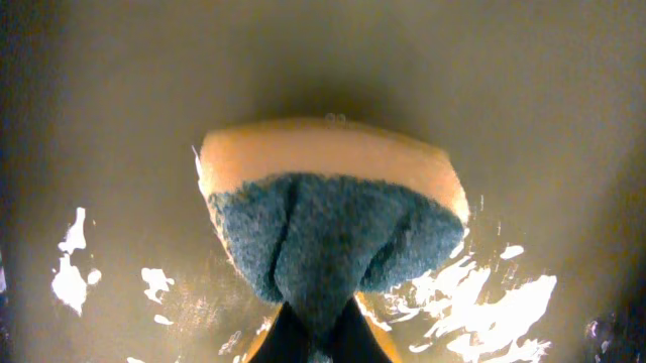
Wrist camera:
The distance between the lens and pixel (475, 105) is 7.7 centimeters.
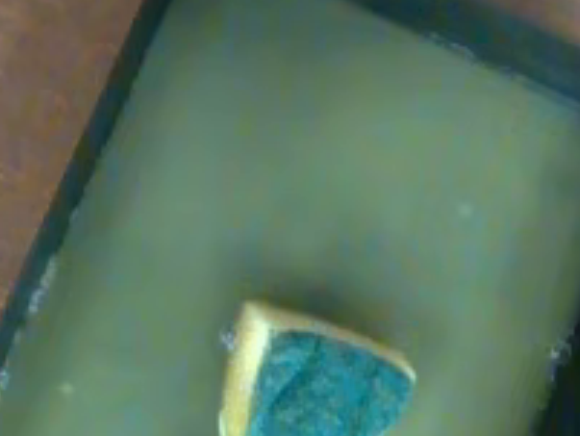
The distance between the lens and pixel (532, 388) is 34.5 centimeters.
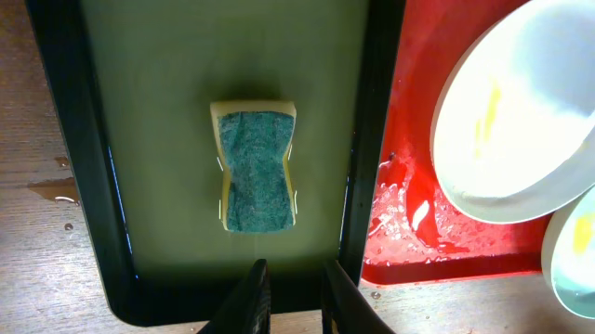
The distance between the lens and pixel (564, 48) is 22.8 centimeters.
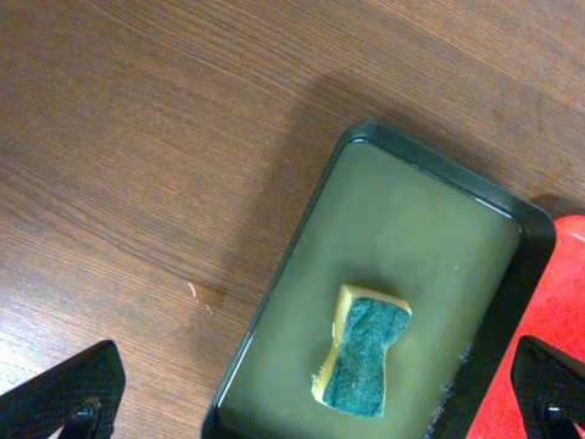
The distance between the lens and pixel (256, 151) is 32.0 centimeters.
